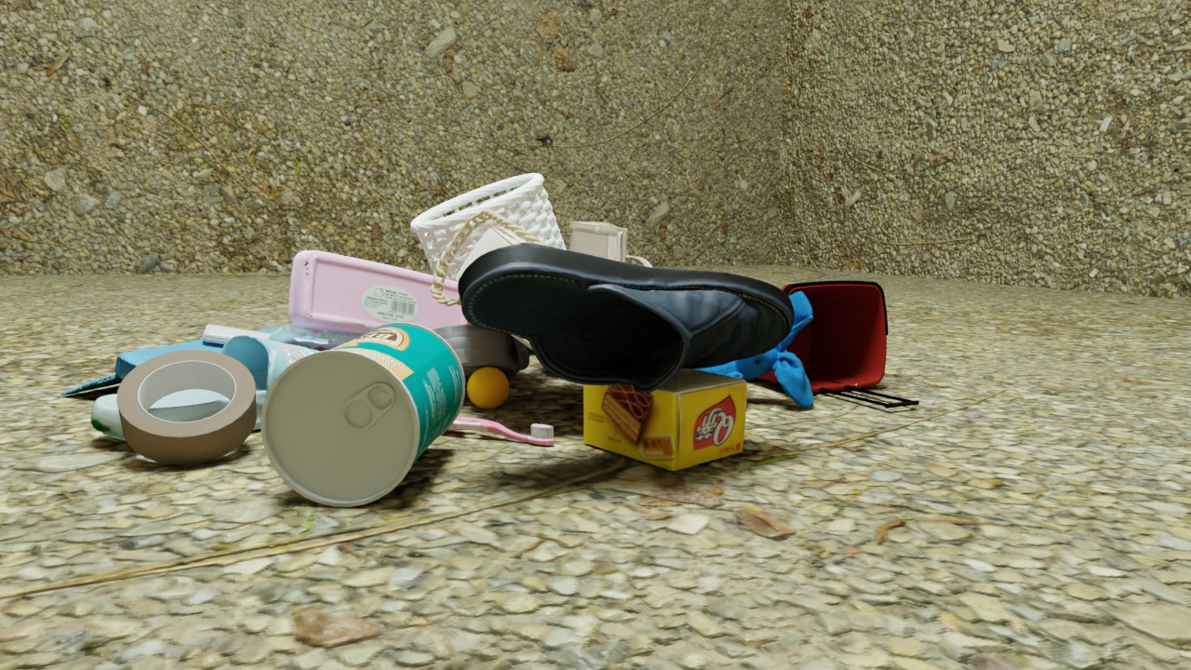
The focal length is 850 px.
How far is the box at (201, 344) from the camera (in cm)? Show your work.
Endpoints: (61, 392), (328, 340)
Actual size ≈ 28.8 cm
Size in the image = sqrt((328 - 61)^2 + (392 - 340)^2) = 272 px
Depth = focal length * actual size / size in the image = 850 * 28.8 / 272 = 90.0 cm
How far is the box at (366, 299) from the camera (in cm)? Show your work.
Endpoints: (288, 289), (464, 317)
Actual size ≈ 18.4 cm
Size in the image = sqrt((464 - 288)^2 + (317 - 289)^2) = 178 px
Depth = focal length * actual size / size in the image = 850 * 18.4 / 178 = 87.9 cm
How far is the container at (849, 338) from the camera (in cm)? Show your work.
Endpoints: (784, 287), (916, 403)
Actual size ≈ 19.0 cm
Size in the image = sqrt((916 - 784)^2 + (403 - 287)^2) = 176 px
Depth = focal length * actual size / size in the image = 850 * 19.0 / 176 = 91.8 cm
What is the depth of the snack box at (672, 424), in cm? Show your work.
Endpoints: (583, 419), (746, 419)
Actual size ≈ 12.9 cm
Size in the image = 746 - 583 = 163 px
Depth = focal length * actual size / size in the image = 850 * 12.9 / 163 = 67.3 cm
